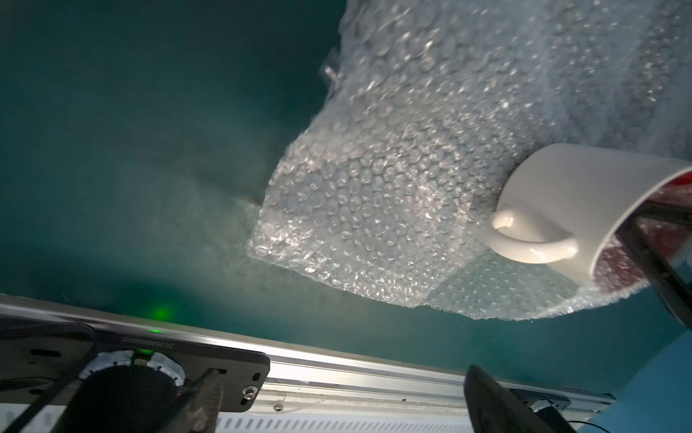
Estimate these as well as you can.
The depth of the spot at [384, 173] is 15 cm.
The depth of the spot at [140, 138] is 13 cm.
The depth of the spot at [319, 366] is 26 cm.
